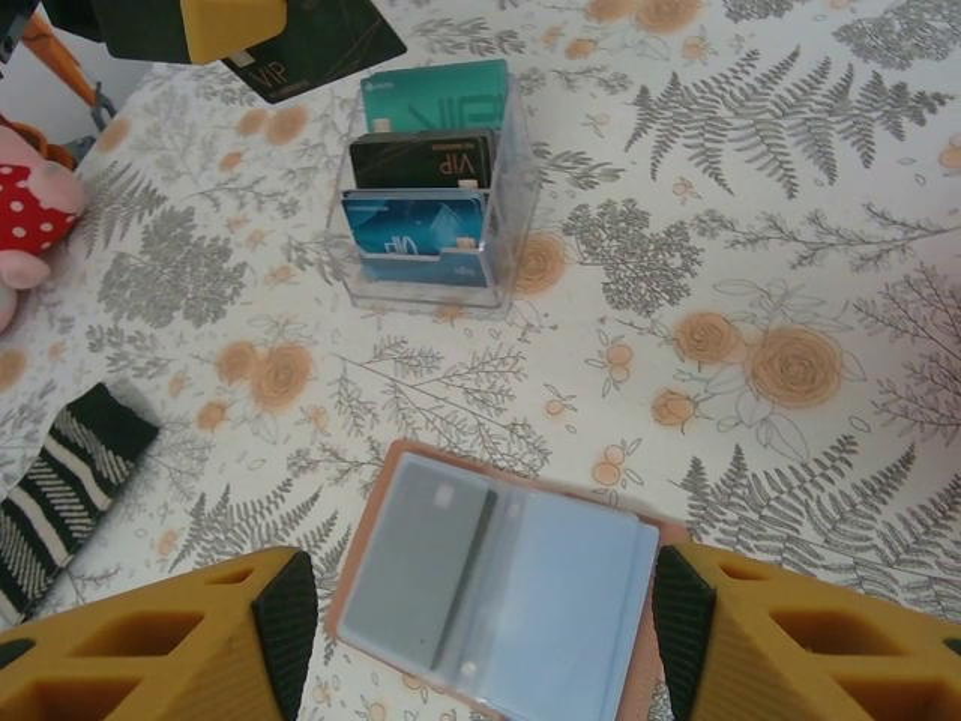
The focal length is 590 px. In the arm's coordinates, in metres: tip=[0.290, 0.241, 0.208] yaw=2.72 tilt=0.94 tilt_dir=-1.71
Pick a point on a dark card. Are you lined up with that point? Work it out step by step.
Dark card: at (308, 53)
Where the gripper would land if lowered straight down: (639, 608)
Offset right in the image ≈ -0.094 m
Offset up in the image ≈ 0.211 m
Image right, in the arm's axes = (cos(yaw), sin(yaw)) = (cos(2.72), sin(2.72)) = (-0.912, 0.409)
Image up, in the arm's axes = (-sin(yaw), cos(yaw)) = (-0.409, -0.912)
Move = offset right · image right + offset up · image up = -0.094 · (-0.912, 0.409) + 0.211 · (-0.409, -0.912) = (-0.001, -0.231) m
Target = tip + move = (0.290, 0.241) + (-0.001, -0.231) = (0.289, 0.010) m
Distance to move = √((-0.001)² + (-0.231)²) = 0.231 m
Lined up (within 0.02 m)? 0.231 ≥ 0.02, so no
